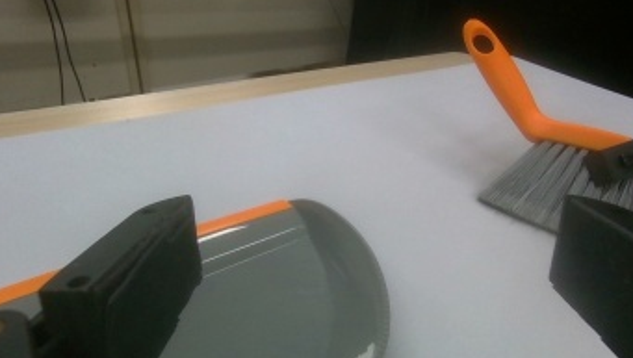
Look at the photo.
Please tell me the depth of point (322,177) as seen from the camera. Report lengths in inches. Digits only.
Answer: 12.0
Give me the range from the camera to the pan @ (284,306). Report lengths in inches. Digits only.
Answer: 7.9
Relative to point (565,243), how far back does point (348,216) sit? Report lengths in inches. Digits only.
Answer: 7.1
distance camera point (271,41)
Report lengths in inches. Digits only.
Answer: 62.5
Tell me how much more distant point (171,28) is than point (606,290). Report lengths in inches. Digits only.
Answer: 50.4
How far from the camera would you say point (30,279) is? Report lengths in inches. Digits only.
Answer: 7.7
Estimate how far the pan @ (284,306) lies from point (30,279) in the physical scene. Report lengths in inches. Digits only.
Answer: 4.8
What distance is there between point (348,216) and point (322,177)? Report lengths in inches. Digits only.
Answer: 1.9
